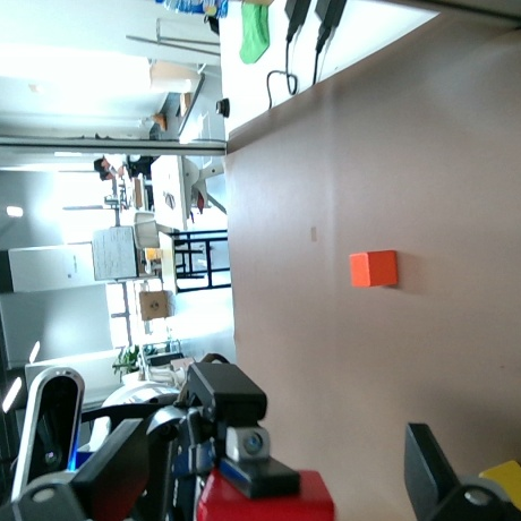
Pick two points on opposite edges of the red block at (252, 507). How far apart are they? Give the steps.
True size ≈ 6.6 cm
Endpoints: (198, 507), (333, 507)
Size in pixels = 333 − 198 = 135 px
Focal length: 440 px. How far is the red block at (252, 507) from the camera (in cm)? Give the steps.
Depth = focal length × true size / size in pixels = 440 × 6.6 / 135 = 21.5 cm
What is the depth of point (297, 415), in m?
1.040
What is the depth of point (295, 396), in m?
1.044
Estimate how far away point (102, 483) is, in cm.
11.6
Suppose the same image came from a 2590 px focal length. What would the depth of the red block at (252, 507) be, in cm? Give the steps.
Depth = focal length × true size / size in pixels = 2590 × 6.6 / 135 = 126.6 cm
